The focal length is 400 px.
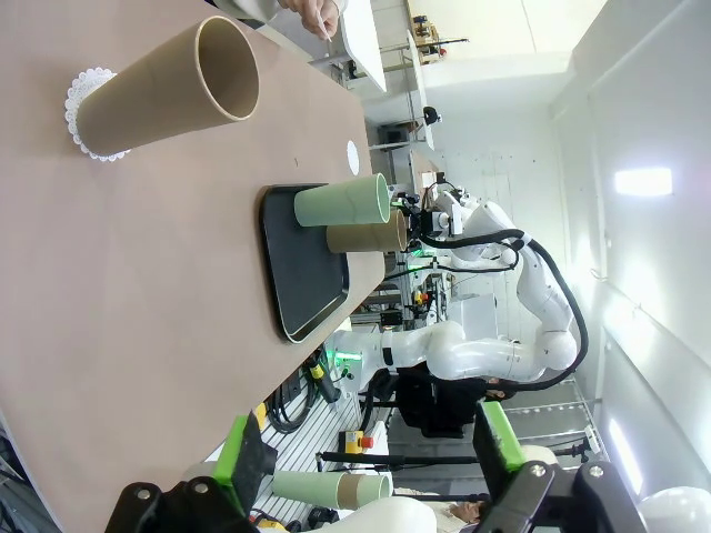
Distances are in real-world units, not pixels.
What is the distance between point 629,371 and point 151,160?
416.4 centimetres

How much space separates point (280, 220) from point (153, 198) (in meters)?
0.286

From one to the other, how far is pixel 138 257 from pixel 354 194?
0.380 meters

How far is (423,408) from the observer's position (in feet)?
10.009

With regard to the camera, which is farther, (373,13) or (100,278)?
(373,13)

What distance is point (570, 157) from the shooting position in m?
4.661

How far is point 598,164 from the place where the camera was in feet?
11.903

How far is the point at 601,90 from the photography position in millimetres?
3130

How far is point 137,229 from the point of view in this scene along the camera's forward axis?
363mm

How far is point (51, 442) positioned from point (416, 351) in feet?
3.297

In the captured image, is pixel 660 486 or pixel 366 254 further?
pixel 660 486

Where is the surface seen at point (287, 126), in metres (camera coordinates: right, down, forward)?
(-0.122, -0.268, 0.705)

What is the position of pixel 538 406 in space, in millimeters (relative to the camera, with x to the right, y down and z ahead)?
(2257, 1658, 4355)

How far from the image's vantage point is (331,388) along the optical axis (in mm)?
1066

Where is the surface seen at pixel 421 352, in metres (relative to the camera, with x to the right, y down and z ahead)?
(0.199, 0.237, 1.142)

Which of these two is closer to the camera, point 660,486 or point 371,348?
point 371,348

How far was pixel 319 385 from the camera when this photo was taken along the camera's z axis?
1040 millimetres

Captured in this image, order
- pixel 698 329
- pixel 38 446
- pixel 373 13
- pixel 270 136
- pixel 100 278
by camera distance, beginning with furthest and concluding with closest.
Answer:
pixel 373 13 → pixel 698 329 → pixel 270 136 → pixel 100 278 → pixel 38 446

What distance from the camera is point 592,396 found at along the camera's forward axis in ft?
13.916

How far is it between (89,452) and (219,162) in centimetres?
38.4

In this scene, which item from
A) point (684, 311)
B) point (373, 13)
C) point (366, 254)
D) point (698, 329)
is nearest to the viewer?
point (366, 254)

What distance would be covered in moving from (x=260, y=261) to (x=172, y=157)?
222mm

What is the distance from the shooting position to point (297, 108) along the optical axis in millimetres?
753
